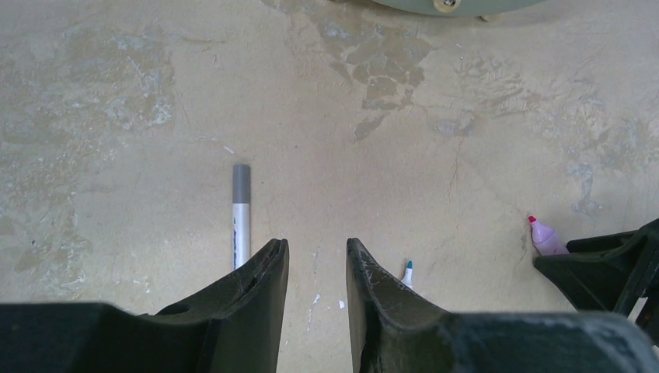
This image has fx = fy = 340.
**Question:** how much further is the pink pen at (x=546, y=238) than point (x=224, y=47) from the cam
(Unit: cm) Round it.
**Answer:** Roughly 4 centimeters.

**Question:** Need to know if point (x=173, y=333) is further from the camera than point (x=320, y=99).
**Answer:** No

**Question:** So how far away from us is point (x=505, y=249) in this picture (cm)? Round it.
**Answer:** I'd estimate 32 centimeters.

**Question:** Tell me the distance between the camera and point (x=213, y=76). (Unit: cm) Round it.
**Answer:** Somewhere near 27 centimeters.

**Question:** What is the distance between the camera and point (x=186, y=221) (cm)? Round it.
**Answer:** Looks like 26 centimeters.

